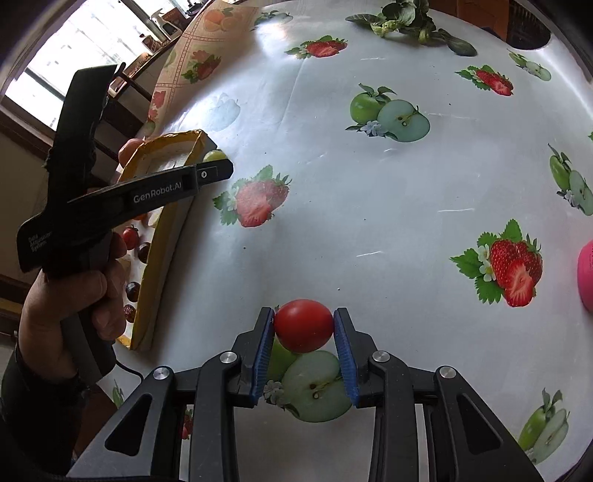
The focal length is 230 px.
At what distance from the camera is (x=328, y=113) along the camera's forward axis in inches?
8.92

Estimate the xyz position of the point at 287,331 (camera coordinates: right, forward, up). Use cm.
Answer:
(-0.8, 11.1, -3.9)

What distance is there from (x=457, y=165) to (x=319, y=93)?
0.185 meters

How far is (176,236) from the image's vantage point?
0.246 meters

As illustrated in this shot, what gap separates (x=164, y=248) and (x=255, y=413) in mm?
200

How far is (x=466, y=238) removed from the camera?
150 mm

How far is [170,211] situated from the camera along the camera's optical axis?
0.228 meters

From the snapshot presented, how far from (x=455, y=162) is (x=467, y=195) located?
1.49 inches

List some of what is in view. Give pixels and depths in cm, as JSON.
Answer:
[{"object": "red cherry tomato", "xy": [304, 325], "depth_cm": 11.0}, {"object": "tray", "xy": [162, 230], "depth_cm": 22.3}]

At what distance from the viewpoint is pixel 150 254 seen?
211mm

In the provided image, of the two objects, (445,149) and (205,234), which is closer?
(445,149)

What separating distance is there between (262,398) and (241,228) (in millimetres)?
163

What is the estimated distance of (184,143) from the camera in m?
0.285

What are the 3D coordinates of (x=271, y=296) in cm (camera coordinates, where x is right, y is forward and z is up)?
(-2.7, 19.4, -3.5)

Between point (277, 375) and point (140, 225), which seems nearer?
point (277, 375)

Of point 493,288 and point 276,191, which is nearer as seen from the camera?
point 493,288

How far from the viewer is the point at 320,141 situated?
0.739 ft

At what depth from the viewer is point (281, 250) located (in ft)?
0.672
